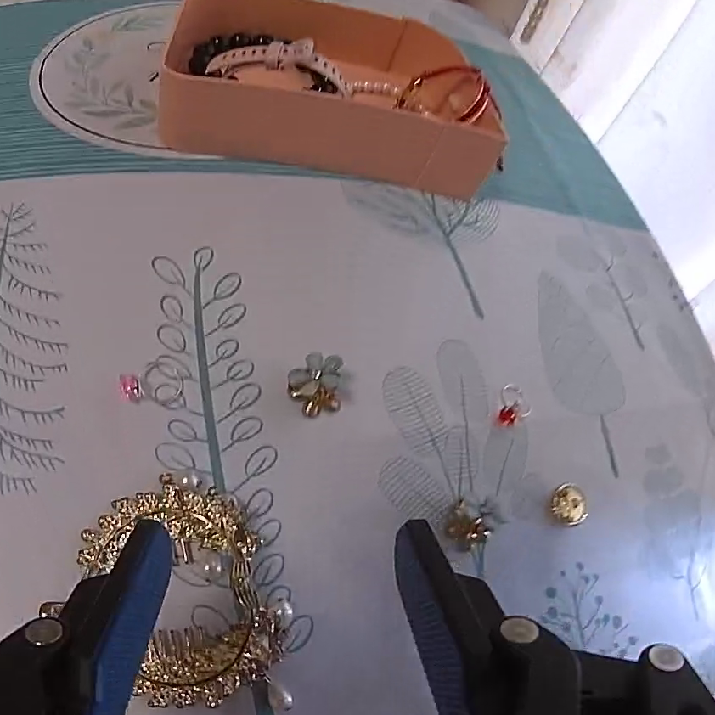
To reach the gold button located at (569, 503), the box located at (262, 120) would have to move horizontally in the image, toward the right.
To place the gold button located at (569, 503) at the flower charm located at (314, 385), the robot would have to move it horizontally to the left in the image.
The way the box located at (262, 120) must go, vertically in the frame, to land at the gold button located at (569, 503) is down.
